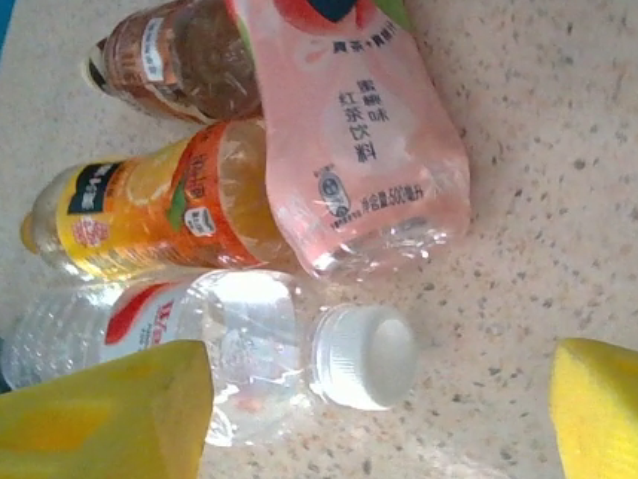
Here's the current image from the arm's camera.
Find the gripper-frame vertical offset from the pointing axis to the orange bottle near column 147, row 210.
down 5.2 cm
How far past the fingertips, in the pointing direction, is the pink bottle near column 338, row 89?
approximately 11.0 cm
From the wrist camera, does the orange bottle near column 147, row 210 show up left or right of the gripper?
left
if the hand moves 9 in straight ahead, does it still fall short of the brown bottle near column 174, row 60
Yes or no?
no
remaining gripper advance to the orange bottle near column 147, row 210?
approximately 13.2 cm
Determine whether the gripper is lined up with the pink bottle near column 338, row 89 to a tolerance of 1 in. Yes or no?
yes
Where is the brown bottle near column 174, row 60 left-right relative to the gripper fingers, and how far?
left 8.4 cm
